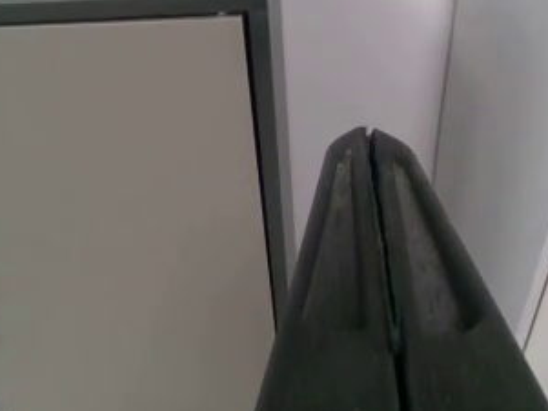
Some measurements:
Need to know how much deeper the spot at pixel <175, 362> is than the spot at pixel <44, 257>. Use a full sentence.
Relative to the camera, the spot at pixel <175, 362> is deeper than the spot at pixel <44, 257> by 82 mm.
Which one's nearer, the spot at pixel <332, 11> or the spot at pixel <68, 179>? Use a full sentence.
When the spot at pixel <332, 11> and the spot at pixel <68, 179> are compared by distance to the camera, the closer is the spot at pixel <68, 179>.
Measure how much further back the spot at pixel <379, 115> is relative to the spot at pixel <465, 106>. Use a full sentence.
The depth of the spot at pixel <379, 115> exceeds that of the spot at pixel <465, 106> by 101 mm.
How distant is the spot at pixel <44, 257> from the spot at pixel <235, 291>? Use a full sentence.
The distance separating the spot at pixel <235, 291> and the spot at pixel <44, 257> is roughly 135 mm.
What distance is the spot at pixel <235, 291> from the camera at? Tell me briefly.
The depth of the spot at pixel <235, 291> is 447 mm.
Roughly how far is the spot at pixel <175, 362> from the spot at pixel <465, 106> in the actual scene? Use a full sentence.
The spot at pixel <465, 106> lies at a distance from the spot at pixel <175, 362> of about 360 mm.
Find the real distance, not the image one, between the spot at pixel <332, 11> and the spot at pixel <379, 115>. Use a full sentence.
The spot at pixel <332, 11> and the spot at pixel <379, 115> sit about 138 mm from each other.
